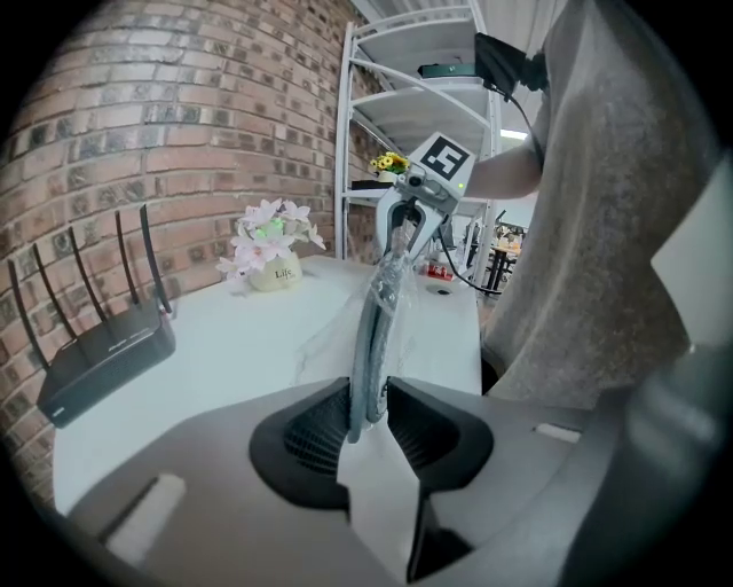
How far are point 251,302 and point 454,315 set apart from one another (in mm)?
407

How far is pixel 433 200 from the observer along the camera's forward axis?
0.23 m

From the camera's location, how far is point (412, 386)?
3.43 inches

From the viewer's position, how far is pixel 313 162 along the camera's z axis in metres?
0.56

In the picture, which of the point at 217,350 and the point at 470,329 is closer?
the point at 217,350

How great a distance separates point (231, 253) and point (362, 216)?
72.4cm

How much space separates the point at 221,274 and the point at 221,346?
1.012ft

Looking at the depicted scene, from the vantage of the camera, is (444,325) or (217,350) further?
(444,325)

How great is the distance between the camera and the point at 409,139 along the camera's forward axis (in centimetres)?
84.8

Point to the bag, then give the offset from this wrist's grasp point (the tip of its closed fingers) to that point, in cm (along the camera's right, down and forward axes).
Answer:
(373, 334), offset (-0.2, -2.6, -0.2)

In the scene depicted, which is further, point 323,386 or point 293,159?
point 293,159

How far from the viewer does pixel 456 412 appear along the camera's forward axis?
0.06 metres

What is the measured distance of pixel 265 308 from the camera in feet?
0.98

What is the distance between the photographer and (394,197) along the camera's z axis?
9.49 inches

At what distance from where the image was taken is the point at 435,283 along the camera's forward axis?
1.503 feet

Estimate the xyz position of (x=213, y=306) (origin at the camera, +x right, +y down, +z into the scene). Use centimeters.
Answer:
(-31.3, 3.1, 28.8)

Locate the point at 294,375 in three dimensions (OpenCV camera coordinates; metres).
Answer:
(-0.080, 0.095, 0.176)

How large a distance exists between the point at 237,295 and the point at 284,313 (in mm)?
157
